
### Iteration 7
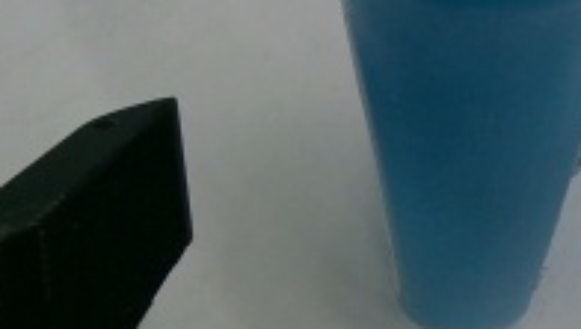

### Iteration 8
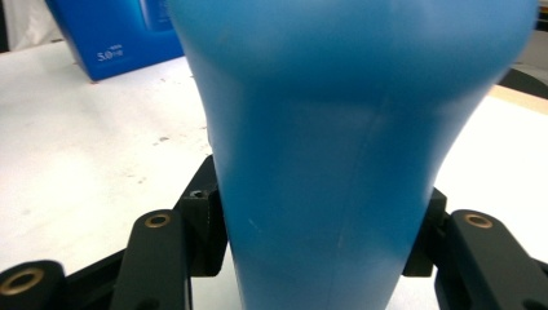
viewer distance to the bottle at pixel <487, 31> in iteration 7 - 3.0 inches.
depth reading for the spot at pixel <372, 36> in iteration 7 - 3.4 inches.
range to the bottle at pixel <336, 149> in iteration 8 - 1.8 inches.
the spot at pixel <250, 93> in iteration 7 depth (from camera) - 10.2 inches.
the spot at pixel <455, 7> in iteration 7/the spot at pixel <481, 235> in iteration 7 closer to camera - The spot at pixel <455, 7> in iteration 7.
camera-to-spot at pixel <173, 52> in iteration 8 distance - 17.4 inches.
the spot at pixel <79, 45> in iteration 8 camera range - 14.1 inches.
